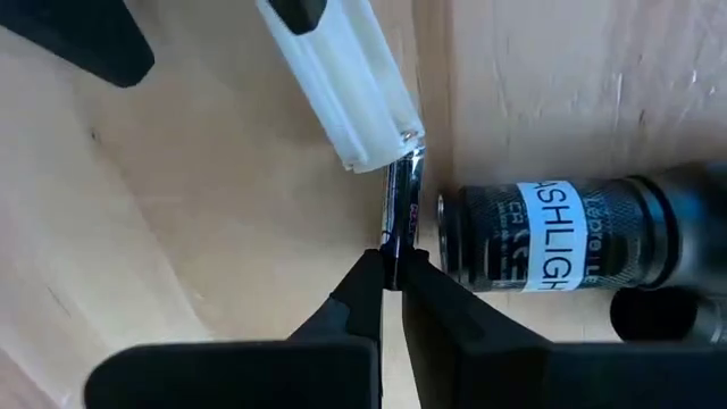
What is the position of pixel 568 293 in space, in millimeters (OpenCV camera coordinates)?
(68, 29, 122)

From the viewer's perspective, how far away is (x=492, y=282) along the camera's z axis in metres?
0.09

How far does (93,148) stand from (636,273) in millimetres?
142

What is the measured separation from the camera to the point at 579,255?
0.08 meters

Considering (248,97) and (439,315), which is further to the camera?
(248,97)

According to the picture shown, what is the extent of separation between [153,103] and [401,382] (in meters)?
0.13

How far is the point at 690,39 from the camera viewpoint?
8.5cm

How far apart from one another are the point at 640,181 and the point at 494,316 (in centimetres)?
5.5

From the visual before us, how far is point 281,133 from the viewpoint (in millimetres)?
100

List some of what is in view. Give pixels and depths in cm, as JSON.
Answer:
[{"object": "black flashlight", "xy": [568, 250], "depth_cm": 8.2}]

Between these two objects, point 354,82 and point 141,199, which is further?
point 141,199

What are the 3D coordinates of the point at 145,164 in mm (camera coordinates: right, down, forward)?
(-62, -12, 105)

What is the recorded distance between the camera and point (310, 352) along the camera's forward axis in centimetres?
3.6

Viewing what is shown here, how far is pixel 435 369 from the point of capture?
0.217 ft

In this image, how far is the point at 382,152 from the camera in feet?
0.29

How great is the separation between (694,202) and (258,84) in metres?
0.10

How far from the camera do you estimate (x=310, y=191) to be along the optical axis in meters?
0.11

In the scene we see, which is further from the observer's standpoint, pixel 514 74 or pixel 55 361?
pixel 55 361
